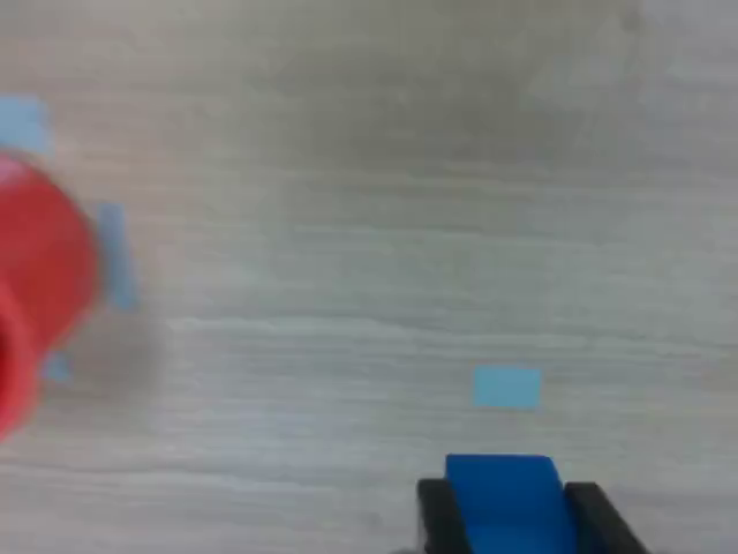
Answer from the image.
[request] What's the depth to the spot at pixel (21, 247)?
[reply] 219 millimeters
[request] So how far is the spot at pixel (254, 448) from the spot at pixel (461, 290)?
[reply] 119 millimeters
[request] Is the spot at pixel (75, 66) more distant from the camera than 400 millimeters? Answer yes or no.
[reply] no
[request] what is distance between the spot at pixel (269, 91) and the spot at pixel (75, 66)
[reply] 67 millimeters
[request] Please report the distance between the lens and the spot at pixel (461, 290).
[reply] 275 millimeters
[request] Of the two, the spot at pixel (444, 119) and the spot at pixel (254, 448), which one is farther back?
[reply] the spot at pixel (254, 448)
